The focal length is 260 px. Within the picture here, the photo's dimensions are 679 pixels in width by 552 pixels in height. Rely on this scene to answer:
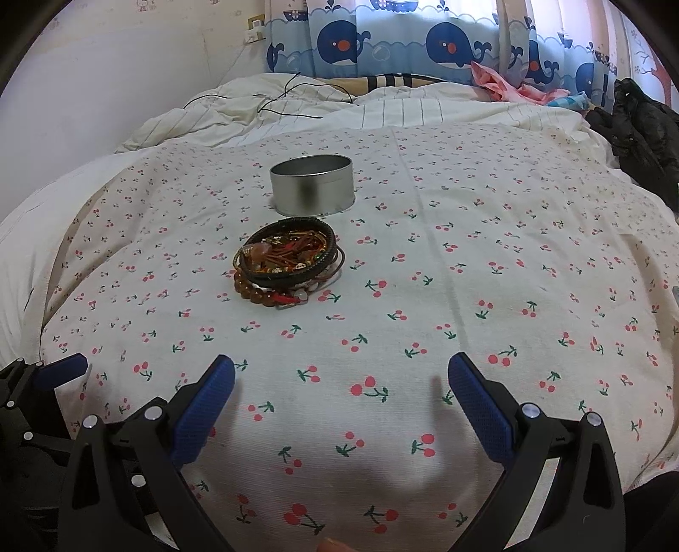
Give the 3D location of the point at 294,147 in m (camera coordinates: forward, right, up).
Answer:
(0.461, -0.092, 0.272)

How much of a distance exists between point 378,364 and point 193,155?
71.1 cm

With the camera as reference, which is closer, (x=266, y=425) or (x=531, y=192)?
(x=266, y=425)

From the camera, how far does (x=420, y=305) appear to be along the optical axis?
0.168 m

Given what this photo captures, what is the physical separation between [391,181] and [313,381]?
0.276m

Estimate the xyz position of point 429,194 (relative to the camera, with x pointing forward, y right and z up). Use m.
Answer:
(0.276, 0.102, 0.105)

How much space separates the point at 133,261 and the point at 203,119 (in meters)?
0.673

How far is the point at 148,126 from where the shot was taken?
53.7 centimetres

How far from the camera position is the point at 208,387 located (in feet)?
0.282

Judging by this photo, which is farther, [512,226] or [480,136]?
[480,136]

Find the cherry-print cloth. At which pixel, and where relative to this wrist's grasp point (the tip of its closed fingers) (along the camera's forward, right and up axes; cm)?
(466, 272), offset (4.7, 9.1, 4.6)

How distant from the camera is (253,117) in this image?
2.459 ft

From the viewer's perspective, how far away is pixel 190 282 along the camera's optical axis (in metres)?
0.219

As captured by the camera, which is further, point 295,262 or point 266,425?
point 295,262

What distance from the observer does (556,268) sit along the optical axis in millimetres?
171

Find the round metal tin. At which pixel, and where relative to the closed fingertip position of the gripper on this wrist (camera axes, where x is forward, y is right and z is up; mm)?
(312,184), offset (125, -30, 139)

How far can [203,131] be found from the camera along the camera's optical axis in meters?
0.663

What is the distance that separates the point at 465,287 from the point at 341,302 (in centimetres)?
8.9

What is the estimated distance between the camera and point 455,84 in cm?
75.4
